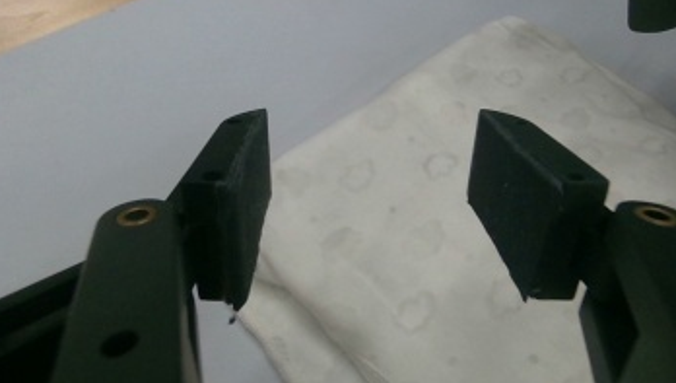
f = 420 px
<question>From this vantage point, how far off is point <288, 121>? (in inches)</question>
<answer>Around 8.9 in.</answer>
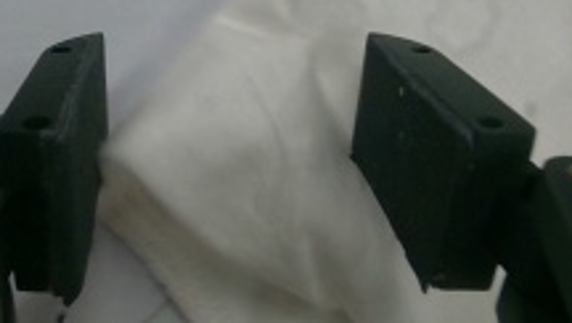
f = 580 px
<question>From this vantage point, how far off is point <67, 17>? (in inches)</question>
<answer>Around 4.3 in.</answer>
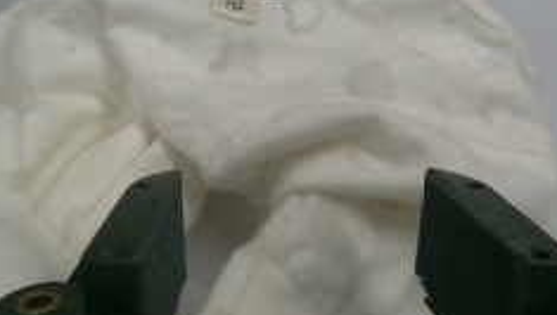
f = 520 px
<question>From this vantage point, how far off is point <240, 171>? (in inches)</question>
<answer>Around 4.3 in.</answer>
